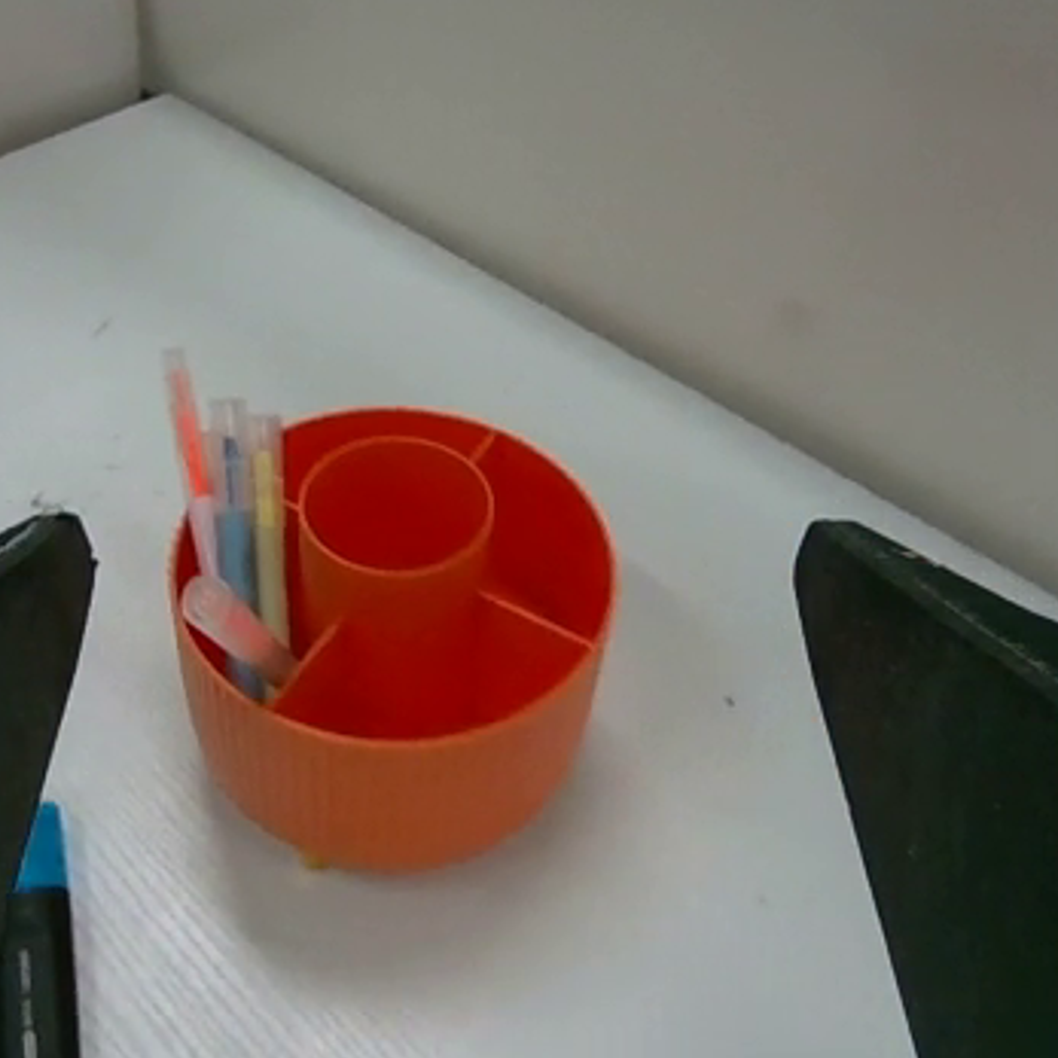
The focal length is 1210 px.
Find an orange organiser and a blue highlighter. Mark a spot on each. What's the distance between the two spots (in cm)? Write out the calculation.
Orange organiser: pixel (434, 638), depth ≈ 38.2 cm
Blue highlighter: pixel (35, 998), depth ≈ 36.1 cm
Offset across the image ≈ 16.0 cm
Depth offset = 38.2 - 36.1 = 2.1 cm
Straight-line distance = √(offset across the image² + depth offset²) = √(16.0² + 2.1²) = 16.1 cm
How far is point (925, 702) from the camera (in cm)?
10.9
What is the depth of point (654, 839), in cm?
42.9
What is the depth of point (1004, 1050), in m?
0.094
